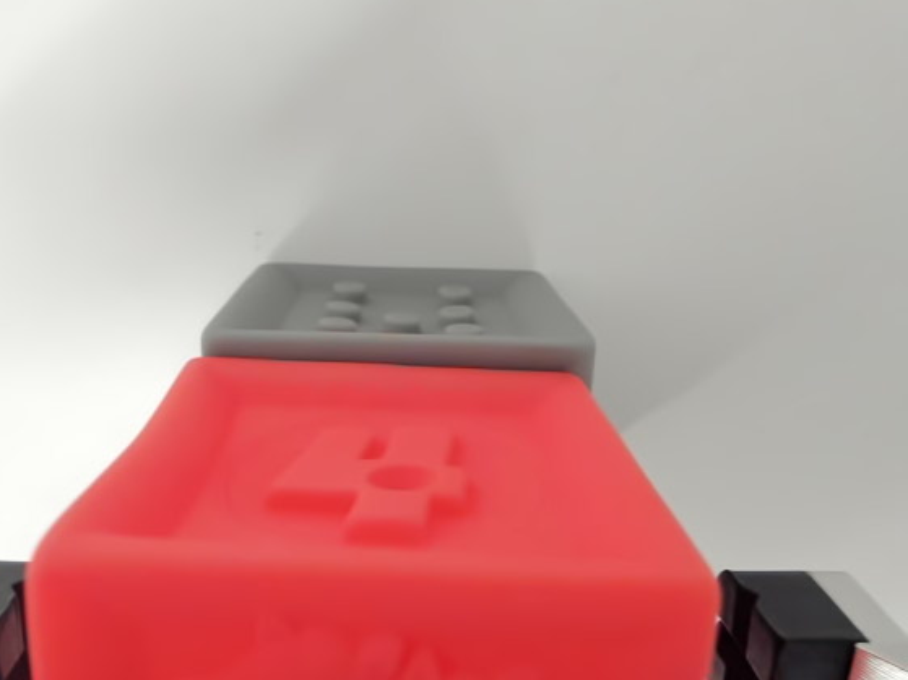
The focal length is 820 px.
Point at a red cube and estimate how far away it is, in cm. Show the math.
Location: (335, 559)
Opposite edges: (36, 558), (699, 558)
Size in the image = 699 − 36 = 663 px
Real size ≈ 5.5 cm
Depth = focal length × real size ÷ size in the image = 820 × 5.5 ÷ 663 = 6.8 cm
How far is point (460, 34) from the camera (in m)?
0.15
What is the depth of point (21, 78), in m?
0.15
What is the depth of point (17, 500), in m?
0.18
